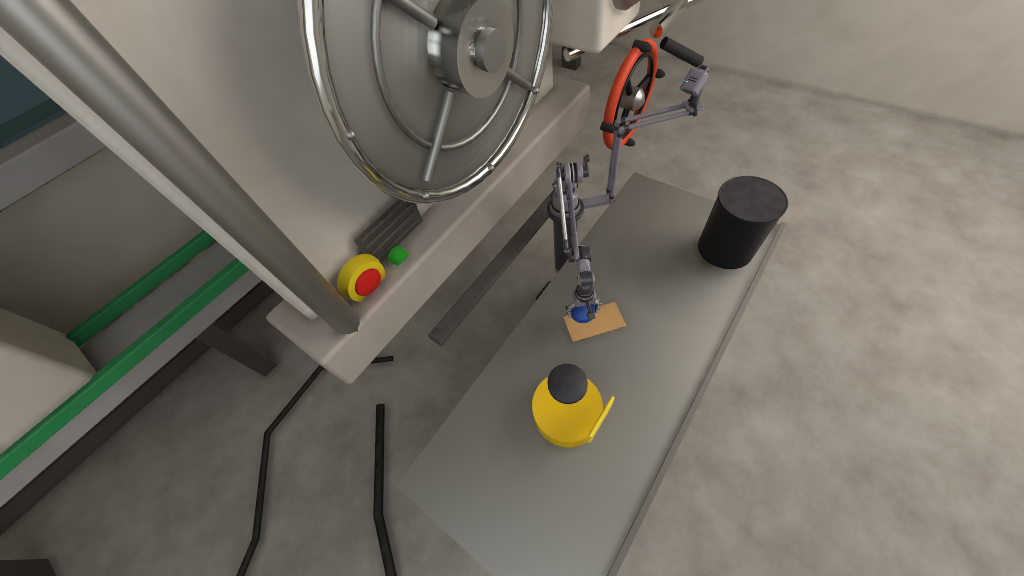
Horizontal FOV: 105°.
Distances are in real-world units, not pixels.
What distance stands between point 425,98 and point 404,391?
1721mm

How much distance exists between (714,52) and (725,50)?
94 mm

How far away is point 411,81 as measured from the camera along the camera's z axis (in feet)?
3.678

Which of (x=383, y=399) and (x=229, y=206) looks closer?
(x=229, y=206)

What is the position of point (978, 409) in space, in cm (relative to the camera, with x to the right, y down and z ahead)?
(232.9, 60.7, 198.6)

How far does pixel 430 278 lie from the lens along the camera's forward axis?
172.1cm

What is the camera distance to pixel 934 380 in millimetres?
2080

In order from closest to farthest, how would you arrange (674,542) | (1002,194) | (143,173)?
(143,173) < (674,542) < (1002,194)

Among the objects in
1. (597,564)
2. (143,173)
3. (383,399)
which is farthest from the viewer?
(383,399)

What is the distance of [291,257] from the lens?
112.3cm

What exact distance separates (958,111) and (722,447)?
3249 millimetres

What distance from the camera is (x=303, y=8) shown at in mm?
805

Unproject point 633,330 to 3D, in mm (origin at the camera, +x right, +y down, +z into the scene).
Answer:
(490, 171, 1603)

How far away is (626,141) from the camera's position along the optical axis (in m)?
2.239

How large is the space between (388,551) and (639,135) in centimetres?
337.6

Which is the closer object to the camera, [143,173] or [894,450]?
[143,173]

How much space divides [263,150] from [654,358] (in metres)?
1.459

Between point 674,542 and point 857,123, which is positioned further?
point 857,123

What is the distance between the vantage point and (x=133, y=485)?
2260 millimetres

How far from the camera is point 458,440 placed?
1.451 metres

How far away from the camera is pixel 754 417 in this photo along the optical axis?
208.3cm

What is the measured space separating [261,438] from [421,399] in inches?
37.65

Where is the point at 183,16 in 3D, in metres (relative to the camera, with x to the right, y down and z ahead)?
(-0.695, -0.575, 0.842)
